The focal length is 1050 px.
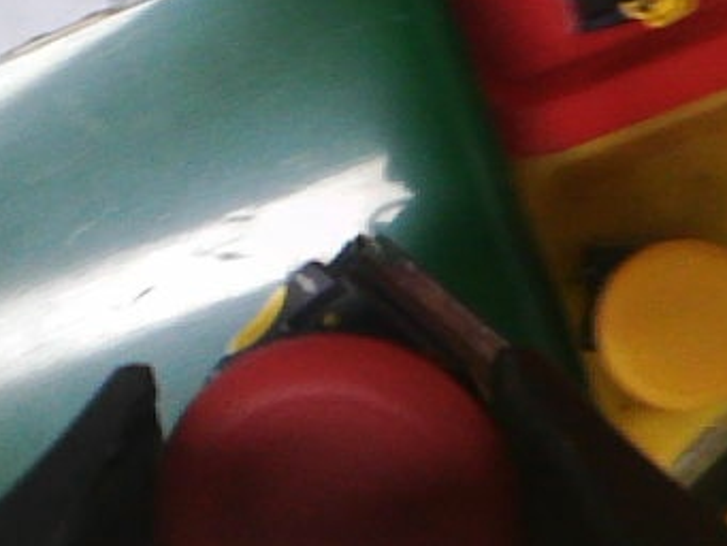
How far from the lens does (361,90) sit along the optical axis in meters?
0.253

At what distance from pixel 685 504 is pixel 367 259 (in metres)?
0.065

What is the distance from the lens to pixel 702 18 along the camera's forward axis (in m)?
0.299

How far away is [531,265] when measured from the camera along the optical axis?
0.257m

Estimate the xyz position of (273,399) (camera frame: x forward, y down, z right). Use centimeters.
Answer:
(10.0, 1.2, -0.8)

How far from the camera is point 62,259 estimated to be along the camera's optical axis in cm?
26.4

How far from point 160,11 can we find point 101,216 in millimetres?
54

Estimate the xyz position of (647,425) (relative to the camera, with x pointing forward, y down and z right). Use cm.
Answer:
(31.9, 4.4, 8.3)

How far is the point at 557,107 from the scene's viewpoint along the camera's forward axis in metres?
0.285

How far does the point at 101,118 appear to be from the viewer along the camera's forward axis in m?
0.260

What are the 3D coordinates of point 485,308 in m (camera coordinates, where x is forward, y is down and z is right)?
(0.255, 0.008, 0.029)

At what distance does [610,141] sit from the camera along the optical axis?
287 millimetres

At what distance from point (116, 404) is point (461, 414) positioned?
33 mm

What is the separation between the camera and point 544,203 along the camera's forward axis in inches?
12.35

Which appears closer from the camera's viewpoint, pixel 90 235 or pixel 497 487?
pixel 497 487

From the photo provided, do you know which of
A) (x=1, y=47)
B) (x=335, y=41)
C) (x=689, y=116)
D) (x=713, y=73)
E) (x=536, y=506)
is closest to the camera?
(x=536, y=506)

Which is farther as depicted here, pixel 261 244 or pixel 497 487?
pixel 261 244

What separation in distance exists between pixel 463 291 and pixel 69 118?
4.23 inches

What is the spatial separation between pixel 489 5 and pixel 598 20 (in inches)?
1.54

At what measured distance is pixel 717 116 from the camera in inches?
12.17

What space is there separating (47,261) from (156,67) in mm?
57

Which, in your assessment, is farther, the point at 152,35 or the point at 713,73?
the point at 713,73

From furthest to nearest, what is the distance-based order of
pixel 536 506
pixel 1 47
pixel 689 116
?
1. pixel 1 47
2. pixel 689 116
3. pixel 536 506
